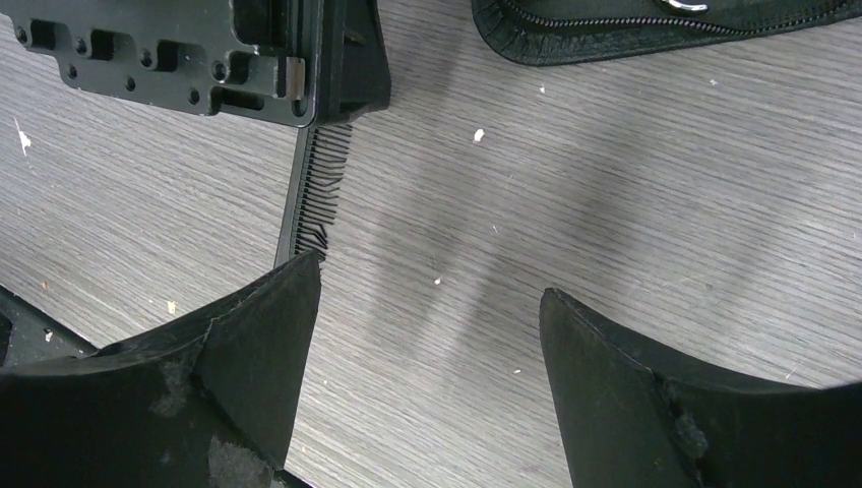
the long thin black comb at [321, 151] lateral position vs fingertips (mm; use signs: + is right)	-47
the long thin black comb observed depth (mm)	197
